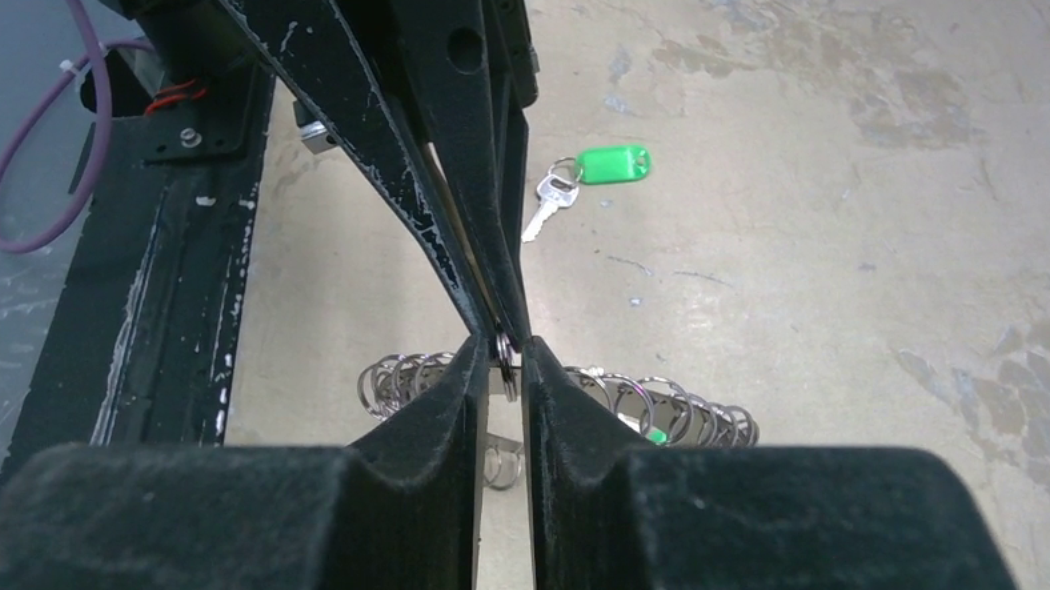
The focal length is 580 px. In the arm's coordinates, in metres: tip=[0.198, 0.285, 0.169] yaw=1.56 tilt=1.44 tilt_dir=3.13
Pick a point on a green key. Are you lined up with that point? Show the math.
Green key: pixel (618, 164)
Where the gripper would land if lowered straight down: (526, 483)
Error right in the image ≈ 0.063 m
Error up in the image ≈ 0.192 m
Image right, in the arm's axes = (cos(yaw), sin(yaw)) = (cos(1.56), sin(1.56)) = (0.011, 1.000)
Image up, in the arm's axes = (-sin(yaw), cos(yaw)) = (-1.000, 0.011)
Move = error right · image right + error up · image up = 0.063 · (0.011, 1.000) + 0.192 · (-1.000, 0.011) = (-0.191, 0.065) m
Target = tip + move = (0.198, 0.285) + (-0.191, 0.065) = (0.007, 0.350) m
Length of the move = √((-0.191)² + 0.065²) = 0.202 m
Lined up (within 0.02 m)? 0.202 ≥ 0.02, so no
